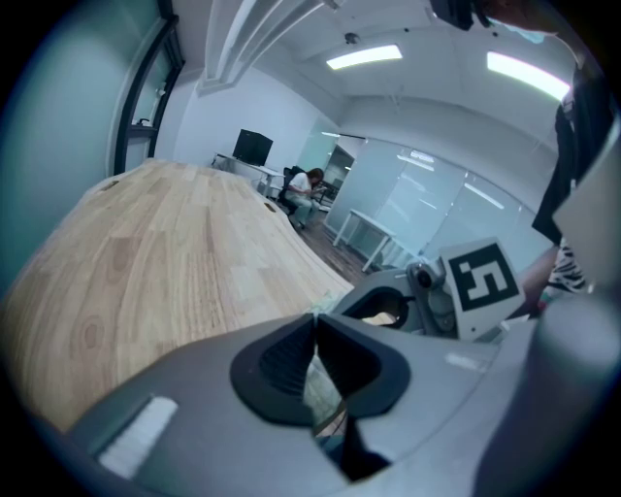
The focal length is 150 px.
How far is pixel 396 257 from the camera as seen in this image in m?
2.448

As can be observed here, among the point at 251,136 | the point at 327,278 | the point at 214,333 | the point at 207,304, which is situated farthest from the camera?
the point at 251,136

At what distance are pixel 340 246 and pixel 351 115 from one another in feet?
12.431

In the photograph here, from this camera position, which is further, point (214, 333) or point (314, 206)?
point (314, 206)

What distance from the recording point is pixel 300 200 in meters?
2.383

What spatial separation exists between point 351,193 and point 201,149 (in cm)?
337.0

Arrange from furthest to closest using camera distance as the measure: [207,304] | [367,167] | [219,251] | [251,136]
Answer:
[367,167] > [251,136] > [219,251] > [207,304]

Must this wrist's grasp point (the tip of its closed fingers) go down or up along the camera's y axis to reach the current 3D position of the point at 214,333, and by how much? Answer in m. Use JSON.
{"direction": "down", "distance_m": 0.066}

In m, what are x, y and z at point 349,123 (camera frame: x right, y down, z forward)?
(1.079, -3.381, 3.390)

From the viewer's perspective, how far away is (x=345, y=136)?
359.1 centimetres

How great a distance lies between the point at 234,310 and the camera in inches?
7.78

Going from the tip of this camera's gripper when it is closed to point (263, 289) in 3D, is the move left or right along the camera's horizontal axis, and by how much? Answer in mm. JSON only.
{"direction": "left", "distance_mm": 98}

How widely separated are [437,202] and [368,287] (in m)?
3.066

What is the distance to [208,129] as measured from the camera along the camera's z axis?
6.363ft

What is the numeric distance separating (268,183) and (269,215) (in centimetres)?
210.5

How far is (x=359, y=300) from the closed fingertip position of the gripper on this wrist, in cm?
6.9

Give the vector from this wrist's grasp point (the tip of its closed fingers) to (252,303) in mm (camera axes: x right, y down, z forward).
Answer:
(-106, 47, 114)

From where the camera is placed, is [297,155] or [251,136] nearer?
[251,136]

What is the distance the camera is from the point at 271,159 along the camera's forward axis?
10.071 feet

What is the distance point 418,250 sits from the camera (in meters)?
2.356

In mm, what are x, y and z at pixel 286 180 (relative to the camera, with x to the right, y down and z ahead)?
(-468, -1188, 2603)

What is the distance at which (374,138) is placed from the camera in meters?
2.955

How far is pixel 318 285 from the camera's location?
1.126 feet

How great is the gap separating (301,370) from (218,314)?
16.1 centimetres

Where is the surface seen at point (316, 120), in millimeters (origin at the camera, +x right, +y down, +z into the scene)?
(133, -3149, 3115)

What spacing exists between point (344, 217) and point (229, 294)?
3.515 m

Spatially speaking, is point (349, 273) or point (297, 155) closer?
point (349, 273)
